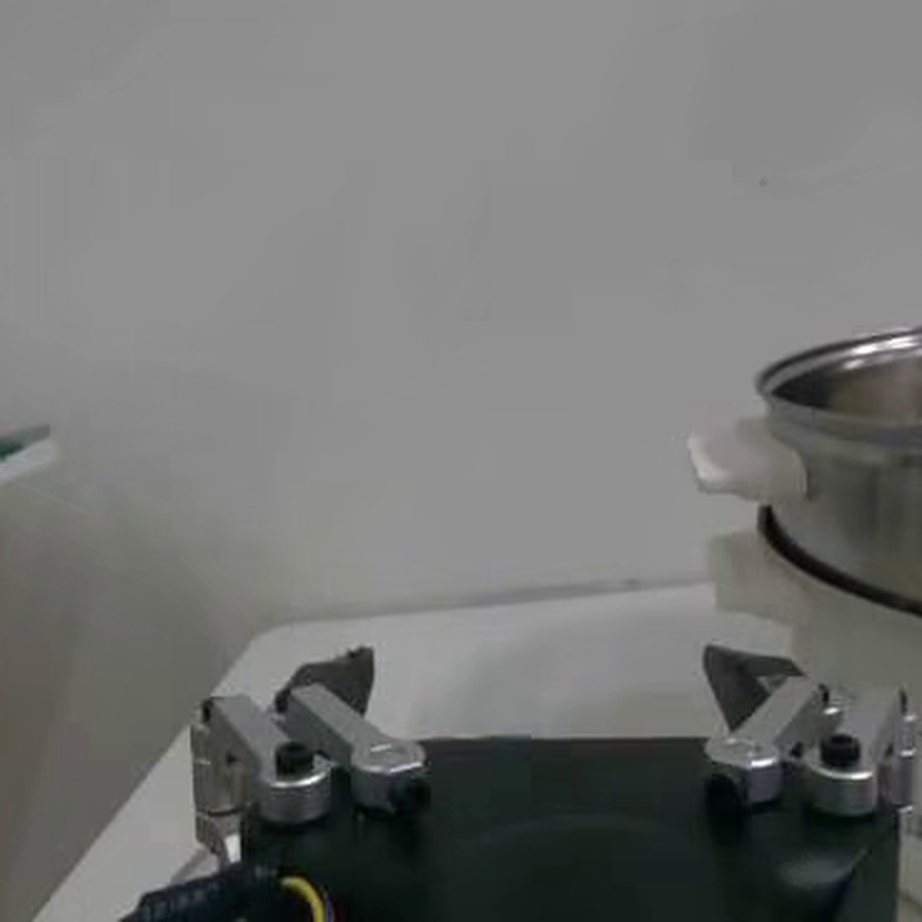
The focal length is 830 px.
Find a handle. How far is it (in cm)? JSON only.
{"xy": [745, 464], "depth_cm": 36.2}
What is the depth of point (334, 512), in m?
0.740
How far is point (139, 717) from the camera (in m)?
0.819
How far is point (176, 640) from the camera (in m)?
0.791
